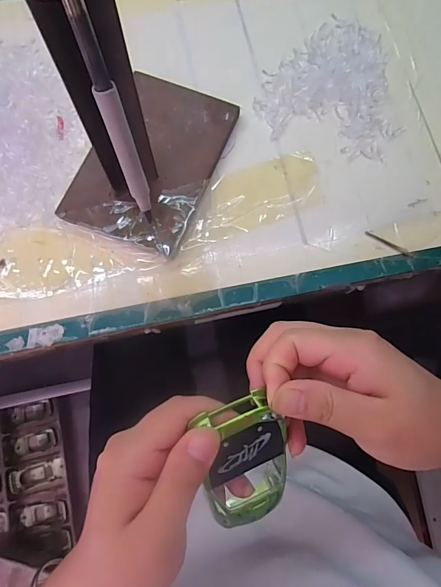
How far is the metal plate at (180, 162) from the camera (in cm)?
31.7
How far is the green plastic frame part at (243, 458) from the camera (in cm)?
20.7
